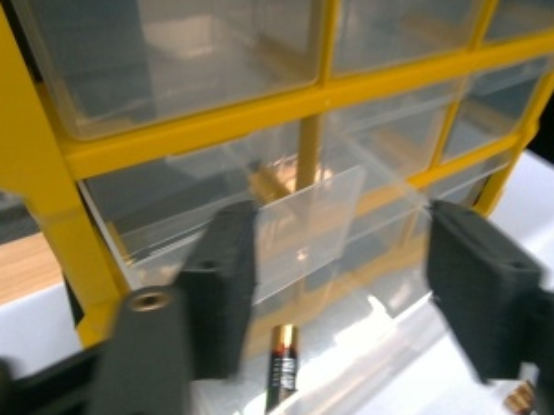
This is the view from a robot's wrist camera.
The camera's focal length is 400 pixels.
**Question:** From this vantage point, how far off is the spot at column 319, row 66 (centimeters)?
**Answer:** That's 18.8 cm.

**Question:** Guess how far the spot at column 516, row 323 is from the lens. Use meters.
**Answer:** Looks like 0.072 m.

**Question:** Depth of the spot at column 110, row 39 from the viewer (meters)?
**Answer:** Around 0.139 m.

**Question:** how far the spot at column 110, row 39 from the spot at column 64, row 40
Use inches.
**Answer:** I get 0.6 in.

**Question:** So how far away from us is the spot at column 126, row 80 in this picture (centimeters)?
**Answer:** I'd estimate 14.8 cm.

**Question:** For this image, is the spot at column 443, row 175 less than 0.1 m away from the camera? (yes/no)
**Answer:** no

